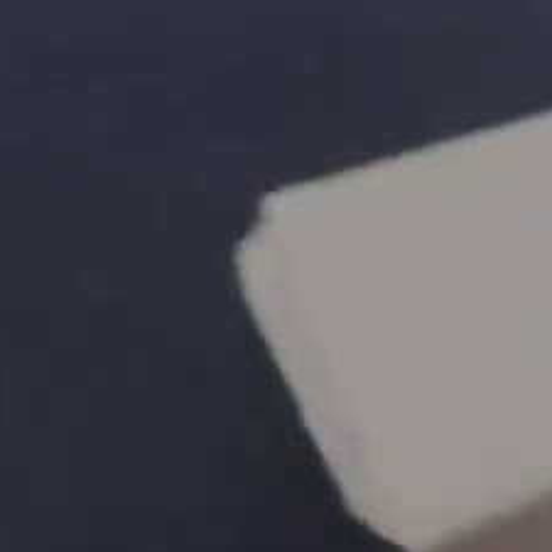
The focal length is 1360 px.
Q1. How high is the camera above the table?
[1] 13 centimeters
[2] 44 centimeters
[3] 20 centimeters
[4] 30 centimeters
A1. [2] 44 centimeters

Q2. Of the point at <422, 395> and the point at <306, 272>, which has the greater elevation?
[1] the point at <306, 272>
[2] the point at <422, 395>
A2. [1] the point at <306, 272>

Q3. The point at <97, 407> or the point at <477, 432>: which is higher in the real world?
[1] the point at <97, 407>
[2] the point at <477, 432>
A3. [2] the point at <477, 432>

